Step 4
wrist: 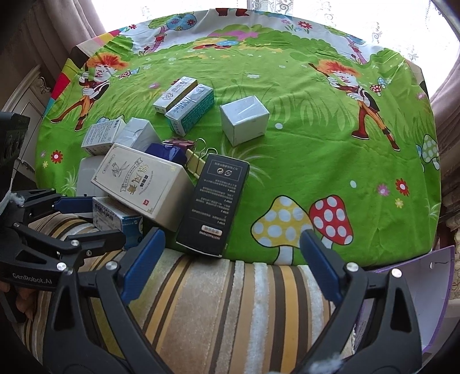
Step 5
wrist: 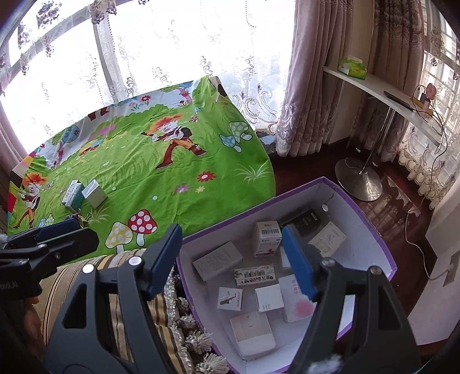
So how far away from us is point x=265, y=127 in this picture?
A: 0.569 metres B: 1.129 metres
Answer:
B
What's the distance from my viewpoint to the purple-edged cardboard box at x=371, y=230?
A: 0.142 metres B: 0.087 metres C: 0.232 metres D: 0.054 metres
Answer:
C
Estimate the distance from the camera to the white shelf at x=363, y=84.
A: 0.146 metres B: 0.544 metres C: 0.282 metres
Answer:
B
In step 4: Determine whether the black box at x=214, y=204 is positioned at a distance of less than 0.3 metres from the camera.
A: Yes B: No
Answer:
A
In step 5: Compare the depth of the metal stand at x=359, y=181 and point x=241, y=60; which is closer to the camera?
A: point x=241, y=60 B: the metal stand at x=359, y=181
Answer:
A
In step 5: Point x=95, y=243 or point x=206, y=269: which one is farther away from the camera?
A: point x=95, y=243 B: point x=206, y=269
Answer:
B
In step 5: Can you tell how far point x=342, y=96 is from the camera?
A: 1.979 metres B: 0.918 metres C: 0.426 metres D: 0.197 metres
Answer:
B
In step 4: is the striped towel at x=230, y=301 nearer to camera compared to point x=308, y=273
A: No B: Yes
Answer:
B
